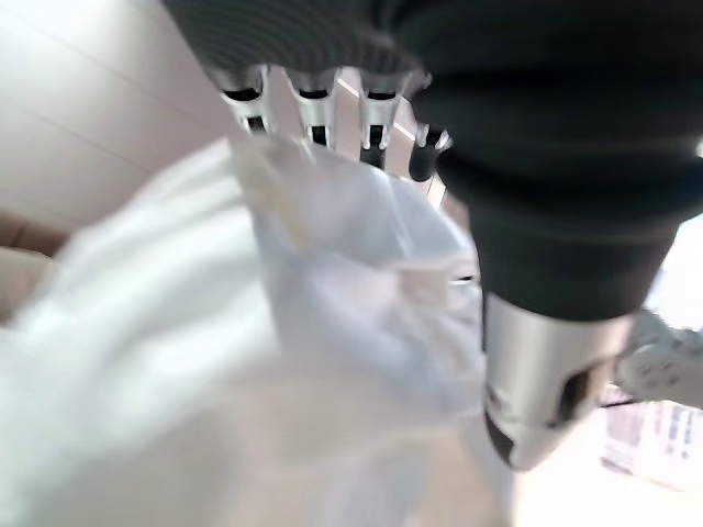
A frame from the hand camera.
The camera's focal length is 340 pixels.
Tell me the distance between the camera and the point at 45,343. No need to be exact. Answer: The z-distance from the camera to the point at 45,343 is 10cm.
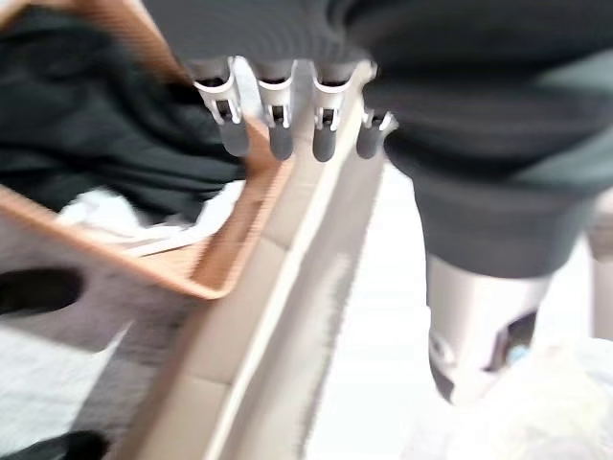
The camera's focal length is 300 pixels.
Tell me the distance between the camera and the point at 538,277. No need to be exact. Answer: The z-distance from the camera to the point at 538,277 is 8cm.
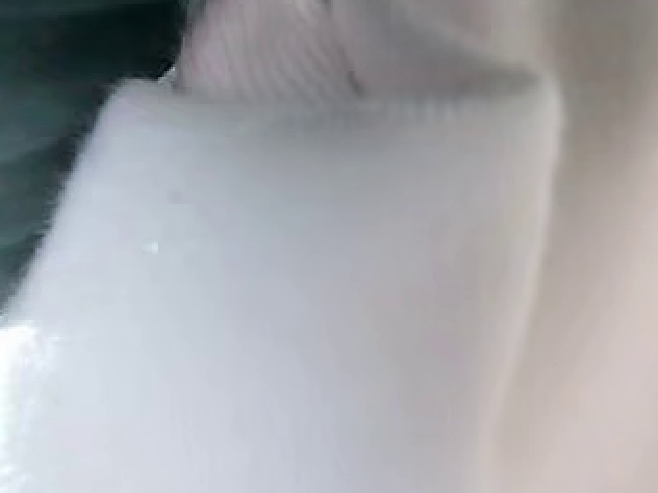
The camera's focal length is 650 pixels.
Tell me the distance between the camera and the point at 355,119. No need to be exact. Answer: The z-distance from the camera to the point at 355,119 is 6cm.
